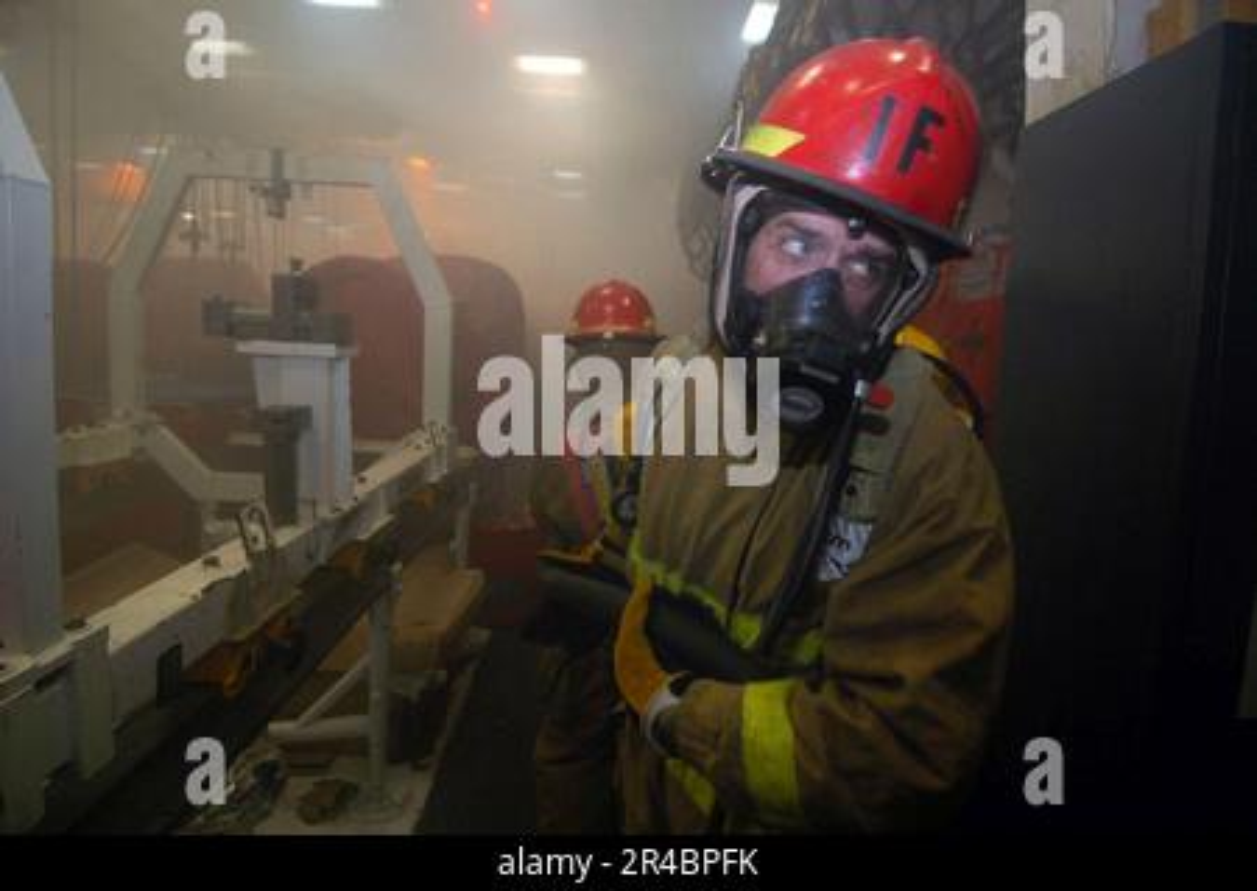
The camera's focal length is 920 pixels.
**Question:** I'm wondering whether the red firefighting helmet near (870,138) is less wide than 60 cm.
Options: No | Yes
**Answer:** Yes

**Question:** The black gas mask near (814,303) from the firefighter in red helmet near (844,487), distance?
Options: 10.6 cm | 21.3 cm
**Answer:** 21.3 cm

